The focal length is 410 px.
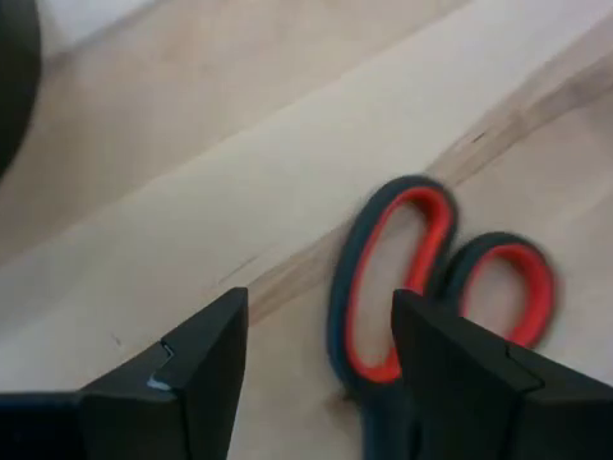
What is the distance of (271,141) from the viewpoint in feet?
0.450

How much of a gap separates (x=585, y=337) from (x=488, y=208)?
56 millimetres

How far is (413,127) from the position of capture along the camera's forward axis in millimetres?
147

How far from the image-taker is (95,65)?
130 mm

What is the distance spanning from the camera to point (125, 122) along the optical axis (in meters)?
0.129

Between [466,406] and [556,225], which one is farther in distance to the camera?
[556,225]

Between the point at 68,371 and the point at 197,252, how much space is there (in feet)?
0.168

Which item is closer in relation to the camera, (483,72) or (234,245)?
(234,245)

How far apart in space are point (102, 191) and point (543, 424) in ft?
0.406

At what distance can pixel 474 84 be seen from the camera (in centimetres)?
15.3

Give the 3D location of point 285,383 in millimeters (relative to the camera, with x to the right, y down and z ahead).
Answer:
(-7, 48, 128)

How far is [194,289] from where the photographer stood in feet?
0.416

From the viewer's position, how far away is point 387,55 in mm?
149

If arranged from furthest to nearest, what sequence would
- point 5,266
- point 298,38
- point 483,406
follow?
1. point 298,38
2. point 5,266
3. point 483,406

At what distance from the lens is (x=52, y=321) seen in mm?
118

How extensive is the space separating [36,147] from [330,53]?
101 millimetres

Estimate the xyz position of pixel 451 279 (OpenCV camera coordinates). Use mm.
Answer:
(46, 16, 135)
